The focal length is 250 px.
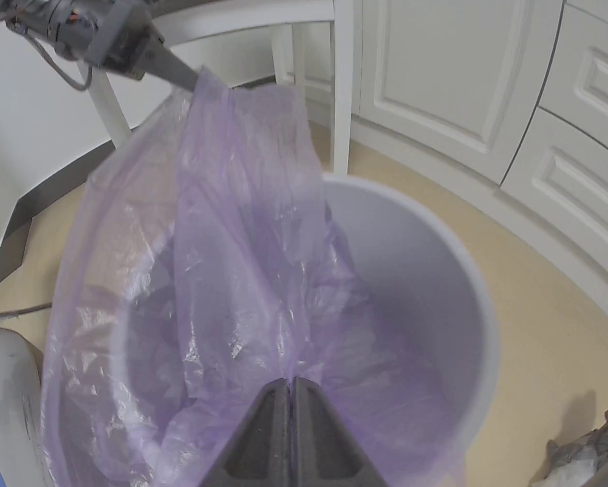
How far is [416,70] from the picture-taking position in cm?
44.9

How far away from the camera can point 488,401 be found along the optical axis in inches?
3.45

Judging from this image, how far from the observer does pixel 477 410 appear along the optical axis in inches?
3.38

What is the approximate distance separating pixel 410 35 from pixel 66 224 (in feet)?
3.424

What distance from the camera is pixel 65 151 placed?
0.624 m

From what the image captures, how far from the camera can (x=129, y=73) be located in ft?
0.493

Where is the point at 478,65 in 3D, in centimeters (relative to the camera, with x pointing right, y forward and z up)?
(32.0, 34.5, 32.3)

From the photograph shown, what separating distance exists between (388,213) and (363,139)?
58.8cm

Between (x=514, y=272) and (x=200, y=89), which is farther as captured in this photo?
(x=514, y=272)

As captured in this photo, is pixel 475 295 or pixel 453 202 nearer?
pixel 475 295

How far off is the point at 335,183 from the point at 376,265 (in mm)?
84

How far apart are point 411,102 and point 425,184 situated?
0.196 m

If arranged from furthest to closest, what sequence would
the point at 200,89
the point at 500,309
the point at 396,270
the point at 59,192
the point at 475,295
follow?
1. the point at 59,192
2. the point at 500,309
3. the point at 396,270
4. the point at 200,89
5. the point at 475,295

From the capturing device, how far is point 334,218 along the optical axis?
0.222 meters

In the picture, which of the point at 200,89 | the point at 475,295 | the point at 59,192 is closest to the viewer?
the point at 475,295

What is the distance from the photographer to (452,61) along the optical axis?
0.378 meters

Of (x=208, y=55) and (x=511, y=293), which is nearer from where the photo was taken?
(x=511, y=293)

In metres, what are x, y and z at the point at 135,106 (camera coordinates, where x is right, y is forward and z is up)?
(-0.610, 0.728, 0.514)

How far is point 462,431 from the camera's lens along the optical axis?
0.081 meters

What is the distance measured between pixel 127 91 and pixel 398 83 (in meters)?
0.874

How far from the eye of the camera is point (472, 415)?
85mm

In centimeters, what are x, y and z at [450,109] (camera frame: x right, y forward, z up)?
(30.5, 44.3, 27.7)

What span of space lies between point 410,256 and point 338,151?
0.265 metres
